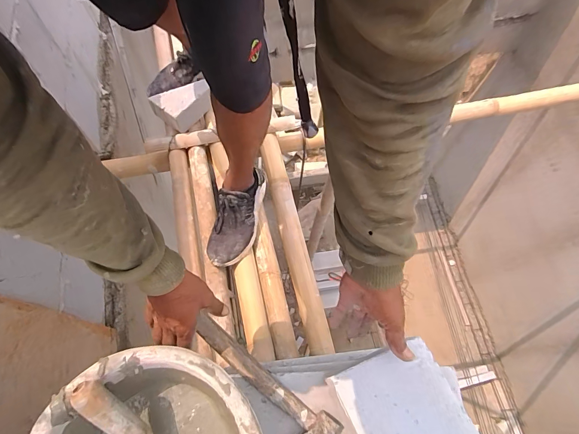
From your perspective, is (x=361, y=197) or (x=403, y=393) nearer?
(x=361, y=197)

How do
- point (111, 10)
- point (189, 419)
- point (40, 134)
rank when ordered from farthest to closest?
1. point (111, 10)
2. point (189, 419)
3. point (40, 134)

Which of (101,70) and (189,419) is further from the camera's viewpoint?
(101,70)

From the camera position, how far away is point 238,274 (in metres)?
0.872

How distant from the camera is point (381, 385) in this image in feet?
1.587

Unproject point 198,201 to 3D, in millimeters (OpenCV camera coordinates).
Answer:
(-262, -40, 944)

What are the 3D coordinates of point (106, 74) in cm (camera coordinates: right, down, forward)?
(-70.8, -54.2, 127.8)

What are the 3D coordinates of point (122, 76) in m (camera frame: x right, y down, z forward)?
(-0.760, -0.632, 1.512)

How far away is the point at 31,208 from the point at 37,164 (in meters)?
0.039

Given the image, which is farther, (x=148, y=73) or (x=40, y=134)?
(x=148, y=73)

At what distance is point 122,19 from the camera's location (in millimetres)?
729

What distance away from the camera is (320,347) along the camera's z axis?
0.776m

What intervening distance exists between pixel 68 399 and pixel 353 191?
390mm

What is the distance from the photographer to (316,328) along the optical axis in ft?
2.618

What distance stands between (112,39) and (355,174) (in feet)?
5.154

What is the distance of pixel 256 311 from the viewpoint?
2.696 ft

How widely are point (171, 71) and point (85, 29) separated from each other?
0.435 metres

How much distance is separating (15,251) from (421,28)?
0.721 metres

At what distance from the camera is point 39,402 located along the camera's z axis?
0.539 metres

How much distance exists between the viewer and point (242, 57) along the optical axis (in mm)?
512

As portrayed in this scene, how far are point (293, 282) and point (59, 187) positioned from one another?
2.116 ft

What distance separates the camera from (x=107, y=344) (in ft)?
2.653

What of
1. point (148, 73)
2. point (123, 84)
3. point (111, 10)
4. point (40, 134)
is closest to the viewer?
point (40, 134)
